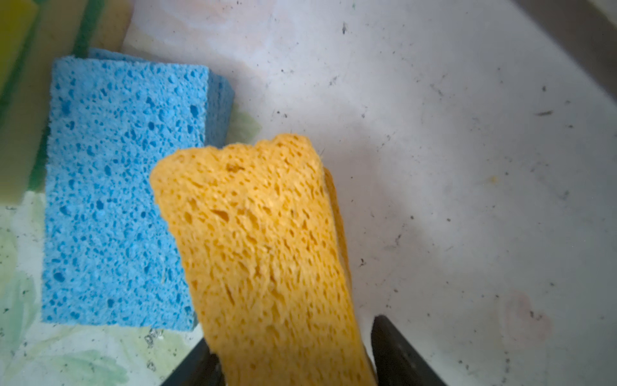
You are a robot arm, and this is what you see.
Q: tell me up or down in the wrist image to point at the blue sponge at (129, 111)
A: up
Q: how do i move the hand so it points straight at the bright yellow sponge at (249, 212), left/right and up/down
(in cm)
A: left by 1.6, up by 5.3
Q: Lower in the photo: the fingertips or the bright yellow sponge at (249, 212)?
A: the fingertips
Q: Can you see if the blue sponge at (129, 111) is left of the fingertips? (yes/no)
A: yes
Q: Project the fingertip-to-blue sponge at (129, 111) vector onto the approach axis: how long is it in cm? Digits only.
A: 5.1
